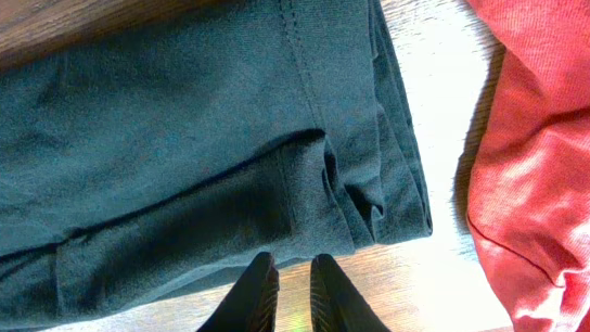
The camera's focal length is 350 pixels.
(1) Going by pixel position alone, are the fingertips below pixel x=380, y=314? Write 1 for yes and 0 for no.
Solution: 0.
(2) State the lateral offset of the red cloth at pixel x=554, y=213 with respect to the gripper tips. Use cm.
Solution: For the red cloth at pixel x=554, y=213: 10.8 centimeters to the right.
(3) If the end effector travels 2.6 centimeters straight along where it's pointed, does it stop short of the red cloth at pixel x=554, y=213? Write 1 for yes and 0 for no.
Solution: 1
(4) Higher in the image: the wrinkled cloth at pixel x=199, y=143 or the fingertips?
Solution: In the image, the wrinkled cloth at pixel x=199, y=143 appears higher than the fingertips.
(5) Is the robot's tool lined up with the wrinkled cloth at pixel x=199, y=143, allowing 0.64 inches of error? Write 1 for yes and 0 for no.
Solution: 0
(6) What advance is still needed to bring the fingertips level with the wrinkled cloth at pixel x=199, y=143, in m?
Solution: That'd be 0.062 meters.
